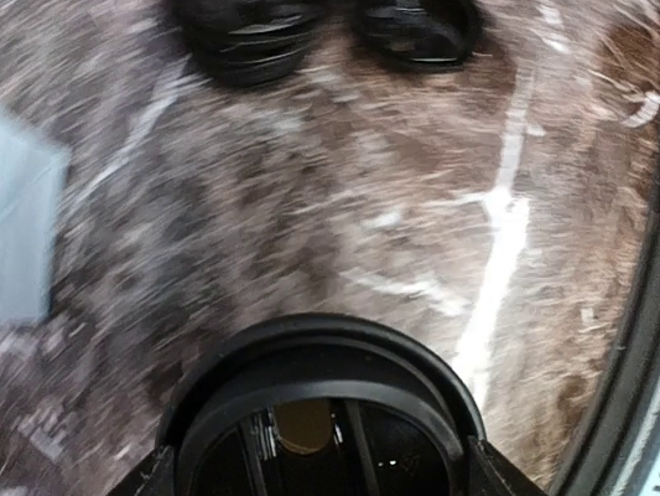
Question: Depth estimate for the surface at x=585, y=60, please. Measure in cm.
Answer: approx. 25.2 centimetres

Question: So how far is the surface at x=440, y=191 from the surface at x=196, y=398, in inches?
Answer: approx. 7.3 inches

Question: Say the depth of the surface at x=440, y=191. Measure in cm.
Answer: approx. 24.0 centimetres

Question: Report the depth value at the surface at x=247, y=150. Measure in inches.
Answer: approx. 9.5 inches

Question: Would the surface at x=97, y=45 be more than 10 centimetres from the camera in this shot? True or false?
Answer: true

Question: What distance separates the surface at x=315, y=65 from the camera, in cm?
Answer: approx. 24.8 centimetres

